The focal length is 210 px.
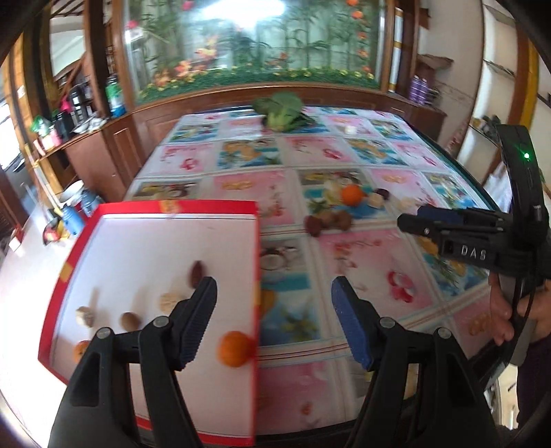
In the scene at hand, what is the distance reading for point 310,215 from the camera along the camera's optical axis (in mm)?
286

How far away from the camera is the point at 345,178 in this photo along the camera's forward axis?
1.128 feet

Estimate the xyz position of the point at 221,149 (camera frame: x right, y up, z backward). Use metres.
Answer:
(-0.109, 0.165, -0.422)

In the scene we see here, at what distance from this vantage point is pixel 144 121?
1097 mm

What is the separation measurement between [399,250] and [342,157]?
233mm

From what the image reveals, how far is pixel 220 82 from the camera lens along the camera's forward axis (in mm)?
1073

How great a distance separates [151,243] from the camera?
0.240 m

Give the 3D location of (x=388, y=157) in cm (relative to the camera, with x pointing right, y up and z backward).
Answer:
(26.1, 15.8, -41.1)

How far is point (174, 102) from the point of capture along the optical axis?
1.050 meters

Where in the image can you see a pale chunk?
(84,315)

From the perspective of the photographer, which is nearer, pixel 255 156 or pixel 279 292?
pixel 279 292

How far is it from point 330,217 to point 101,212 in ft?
1.129

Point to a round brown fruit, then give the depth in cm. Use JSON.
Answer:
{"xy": [130, 321], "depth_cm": 15.2}

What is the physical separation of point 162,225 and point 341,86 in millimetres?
1412

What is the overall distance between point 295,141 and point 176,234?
330mm

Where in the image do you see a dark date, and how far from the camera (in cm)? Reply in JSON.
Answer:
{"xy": [197, 270], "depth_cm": 20.5}

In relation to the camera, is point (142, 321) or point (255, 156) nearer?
point (142, 321)

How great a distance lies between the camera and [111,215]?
0.264 meters

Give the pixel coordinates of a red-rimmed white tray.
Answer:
(255, 241)

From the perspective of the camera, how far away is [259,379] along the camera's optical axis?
0.148m

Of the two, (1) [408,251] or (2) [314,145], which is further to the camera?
(2) [314,145]

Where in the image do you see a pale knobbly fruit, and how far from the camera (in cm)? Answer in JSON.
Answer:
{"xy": [169, 301], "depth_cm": 17.3}

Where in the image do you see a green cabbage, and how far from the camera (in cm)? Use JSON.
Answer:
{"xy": [282, 110], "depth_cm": 44.5}
